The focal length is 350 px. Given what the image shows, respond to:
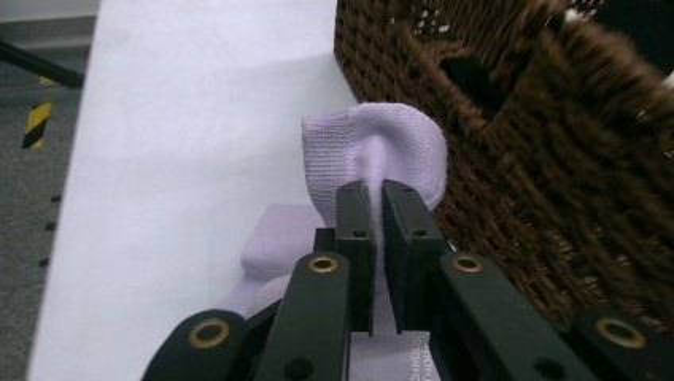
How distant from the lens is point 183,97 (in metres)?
0.241

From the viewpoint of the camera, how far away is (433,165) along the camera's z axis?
0.099 metres

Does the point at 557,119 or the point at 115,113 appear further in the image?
the point at 115,113

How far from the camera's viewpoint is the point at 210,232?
0.186 m

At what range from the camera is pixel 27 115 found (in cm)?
102.5

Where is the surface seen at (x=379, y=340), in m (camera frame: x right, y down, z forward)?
(0.012, 0.042, 0.095)

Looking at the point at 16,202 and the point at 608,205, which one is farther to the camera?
the point at 16,202

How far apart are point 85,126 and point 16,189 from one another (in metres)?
0.940

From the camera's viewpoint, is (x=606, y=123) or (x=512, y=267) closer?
(x=606, y=123)

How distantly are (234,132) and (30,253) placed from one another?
0.877 meters

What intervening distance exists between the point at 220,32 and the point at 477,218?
0.254 m

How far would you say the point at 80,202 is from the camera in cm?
18.9

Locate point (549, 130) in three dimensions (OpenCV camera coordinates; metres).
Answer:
(0.067, -0.018, 0.107)

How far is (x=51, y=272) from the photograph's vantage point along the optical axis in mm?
167

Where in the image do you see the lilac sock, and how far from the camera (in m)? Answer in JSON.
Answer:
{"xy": [382, 146], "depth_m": 0.099}

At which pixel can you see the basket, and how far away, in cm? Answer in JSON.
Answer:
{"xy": [558, 159], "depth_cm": 10.7}

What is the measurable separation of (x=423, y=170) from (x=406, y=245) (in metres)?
0.031

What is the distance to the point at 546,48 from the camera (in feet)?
0.328

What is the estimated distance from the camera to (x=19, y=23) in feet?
3.795

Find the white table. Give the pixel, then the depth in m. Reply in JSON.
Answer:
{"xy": [182, 119], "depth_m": 0.229}
